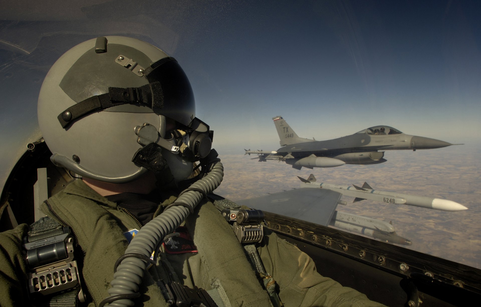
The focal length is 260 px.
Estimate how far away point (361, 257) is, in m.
1.19
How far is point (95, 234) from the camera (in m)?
0.91
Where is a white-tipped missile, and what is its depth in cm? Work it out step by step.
Pixel: (385, 195)
Edges: (298, 177), (466, 208)
Apparent size = √((466 - 298)² + (208 - 177)²) = 171 px
Physical size ≈ 300.0 cm
Distance = focal length · physical size / apparent size = 260 · 300.0 / 171 = 456.1 cm
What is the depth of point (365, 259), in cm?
117.5
